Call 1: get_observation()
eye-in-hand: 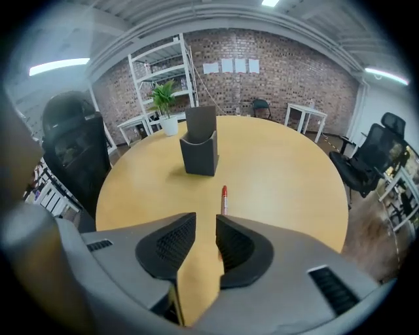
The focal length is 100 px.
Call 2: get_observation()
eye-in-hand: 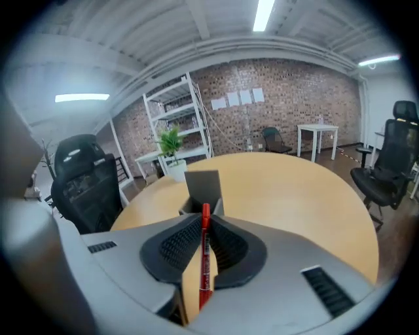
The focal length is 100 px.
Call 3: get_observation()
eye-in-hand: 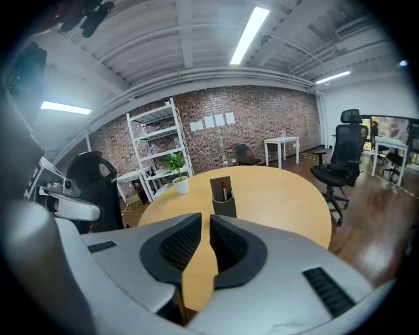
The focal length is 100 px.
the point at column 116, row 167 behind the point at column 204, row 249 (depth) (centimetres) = 196.7
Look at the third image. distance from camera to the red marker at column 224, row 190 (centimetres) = 37.6
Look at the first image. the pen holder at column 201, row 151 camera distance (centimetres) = 22.6
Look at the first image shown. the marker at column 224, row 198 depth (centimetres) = 19.8
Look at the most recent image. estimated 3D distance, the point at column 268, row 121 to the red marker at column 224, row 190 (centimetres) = 297.0
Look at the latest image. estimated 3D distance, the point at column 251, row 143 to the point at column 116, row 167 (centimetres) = 382.8
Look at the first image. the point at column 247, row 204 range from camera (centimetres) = 18.1
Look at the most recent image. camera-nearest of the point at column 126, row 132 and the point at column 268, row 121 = point at column 126, row 132
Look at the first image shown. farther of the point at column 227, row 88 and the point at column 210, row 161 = point at column 227, row 88
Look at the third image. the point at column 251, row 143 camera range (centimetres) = 249.7
